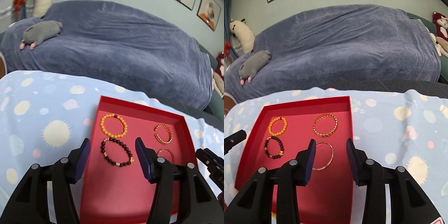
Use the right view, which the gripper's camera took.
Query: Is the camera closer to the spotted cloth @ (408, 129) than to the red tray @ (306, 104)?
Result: yes
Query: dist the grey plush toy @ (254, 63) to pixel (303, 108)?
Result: 102.8 centimetres
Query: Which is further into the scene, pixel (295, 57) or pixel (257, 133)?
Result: pixel (295, 57)
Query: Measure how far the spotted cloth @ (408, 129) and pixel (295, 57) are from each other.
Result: 96.4 centimetres
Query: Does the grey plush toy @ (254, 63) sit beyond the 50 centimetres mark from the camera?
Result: yes
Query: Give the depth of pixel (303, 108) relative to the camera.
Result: 25.6 centimetres
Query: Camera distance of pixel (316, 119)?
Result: 25.1 centimetres
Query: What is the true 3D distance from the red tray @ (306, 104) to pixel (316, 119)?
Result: 4.2 centimetres
